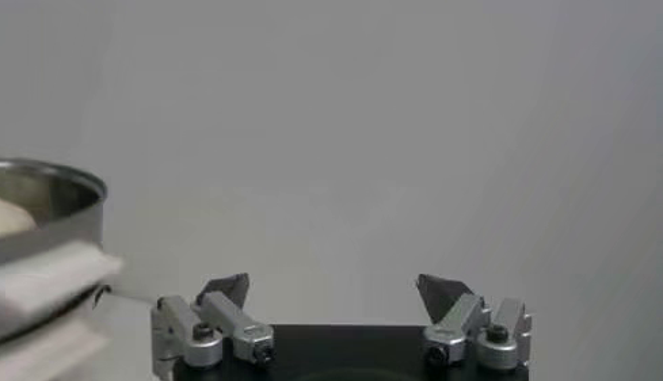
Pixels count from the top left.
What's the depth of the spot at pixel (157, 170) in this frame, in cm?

60.1 cm.

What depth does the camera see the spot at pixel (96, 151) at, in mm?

627 mm.

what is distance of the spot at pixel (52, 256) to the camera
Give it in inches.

11.1 in.

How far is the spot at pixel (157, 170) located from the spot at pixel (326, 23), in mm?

301 mm.

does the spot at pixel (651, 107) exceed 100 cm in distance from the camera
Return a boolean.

False

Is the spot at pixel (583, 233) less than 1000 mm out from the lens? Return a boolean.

True

